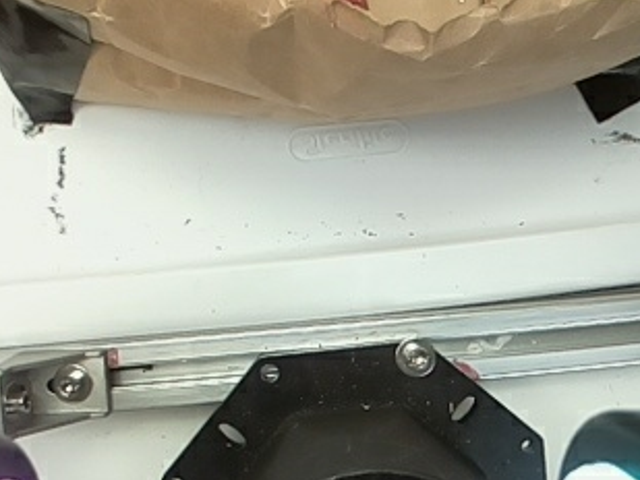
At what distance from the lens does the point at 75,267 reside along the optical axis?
1.000 feet

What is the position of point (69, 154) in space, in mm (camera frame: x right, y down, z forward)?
(-113, -39, 302)

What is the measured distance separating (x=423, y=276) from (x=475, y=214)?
0.036 metres

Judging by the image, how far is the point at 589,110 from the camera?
0.992 feet

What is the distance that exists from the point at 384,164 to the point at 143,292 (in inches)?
4.78

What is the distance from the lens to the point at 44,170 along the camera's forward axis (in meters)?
0.303

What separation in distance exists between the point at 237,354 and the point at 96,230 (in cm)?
8.5

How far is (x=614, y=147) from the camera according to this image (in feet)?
1.000

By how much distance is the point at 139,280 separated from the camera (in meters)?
0.304

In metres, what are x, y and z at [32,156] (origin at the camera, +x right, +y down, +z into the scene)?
(-0.131, -0.038, 0.302)

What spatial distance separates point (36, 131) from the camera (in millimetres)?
301

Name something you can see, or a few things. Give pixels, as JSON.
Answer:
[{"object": "paper bag", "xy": [274, 42]}]

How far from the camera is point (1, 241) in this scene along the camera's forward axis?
0.994 feet

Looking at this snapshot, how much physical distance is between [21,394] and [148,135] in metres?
0.132

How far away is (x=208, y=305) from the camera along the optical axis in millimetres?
305
